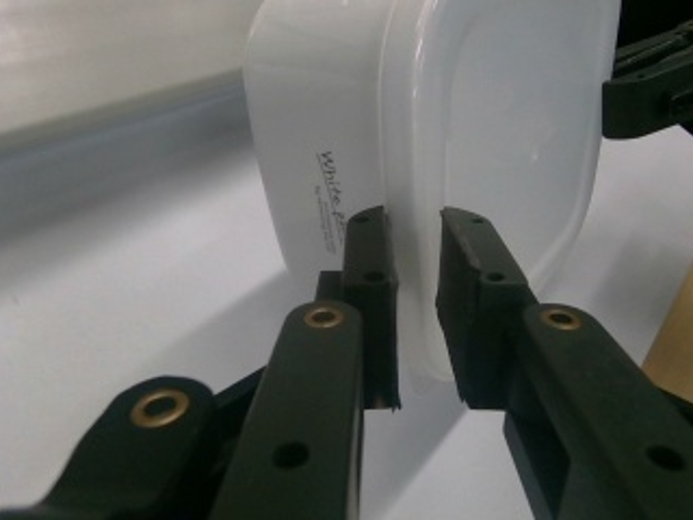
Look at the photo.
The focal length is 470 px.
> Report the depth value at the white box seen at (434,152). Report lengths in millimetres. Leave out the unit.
105
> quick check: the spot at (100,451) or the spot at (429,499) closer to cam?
spot at (100,451)
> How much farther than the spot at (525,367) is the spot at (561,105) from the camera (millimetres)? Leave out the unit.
99
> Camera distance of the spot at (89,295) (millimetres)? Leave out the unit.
182
